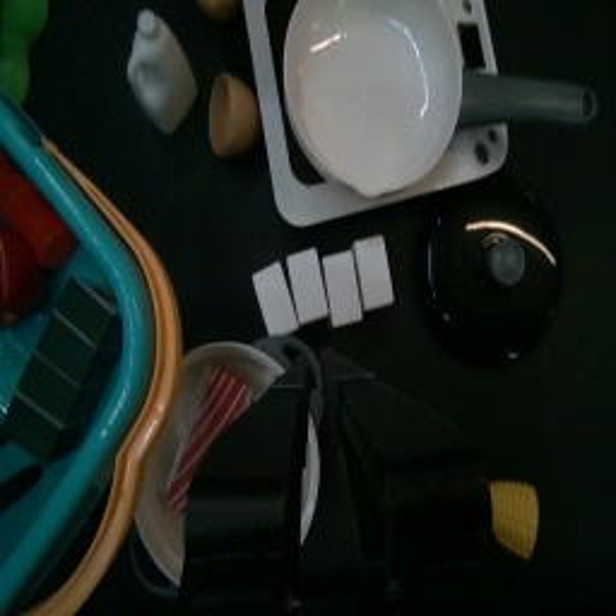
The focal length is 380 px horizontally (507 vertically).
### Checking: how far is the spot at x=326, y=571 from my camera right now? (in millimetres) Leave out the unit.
264

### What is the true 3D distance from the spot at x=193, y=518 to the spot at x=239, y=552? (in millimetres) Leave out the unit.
10

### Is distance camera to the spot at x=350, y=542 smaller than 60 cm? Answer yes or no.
yes

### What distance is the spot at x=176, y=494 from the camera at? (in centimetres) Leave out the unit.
24.5

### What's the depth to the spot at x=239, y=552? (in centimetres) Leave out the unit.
6.9

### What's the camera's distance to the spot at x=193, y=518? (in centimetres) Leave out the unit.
7.0

